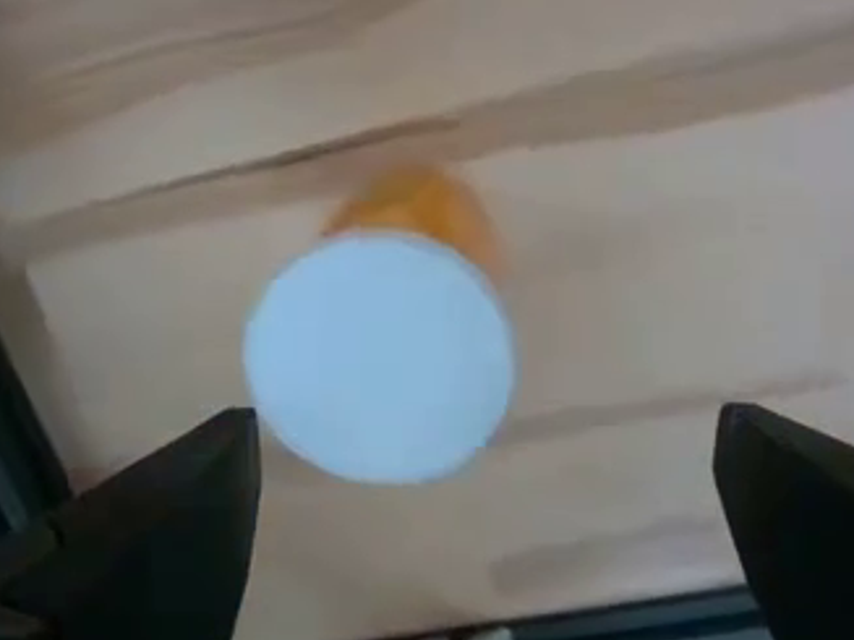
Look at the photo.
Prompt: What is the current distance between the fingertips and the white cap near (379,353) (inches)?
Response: 1.5

